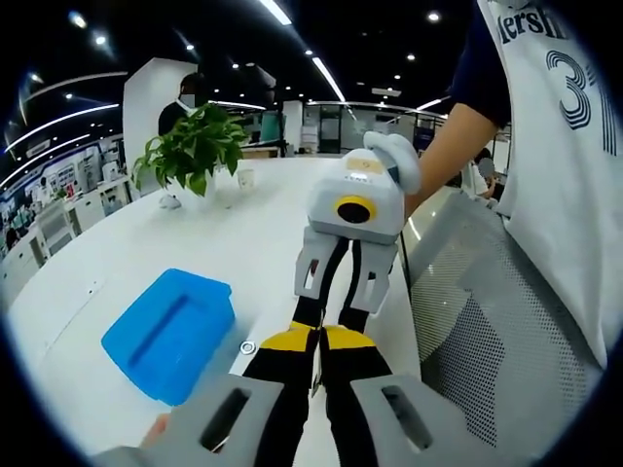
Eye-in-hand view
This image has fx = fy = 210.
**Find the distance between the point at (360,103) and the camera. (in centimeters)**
538.3 centimeters.

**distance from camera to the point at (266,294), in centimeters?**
29.0 centimeters.

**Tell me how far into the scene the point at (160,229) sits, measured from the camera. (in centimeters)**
47.8 centimeters.

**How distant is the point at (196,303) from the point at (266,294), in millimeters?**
111 millimeters.

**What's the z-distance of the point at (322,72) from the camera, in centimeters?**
356.4 centimeters.

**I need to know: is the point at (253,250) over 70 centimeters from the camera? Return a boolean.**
False

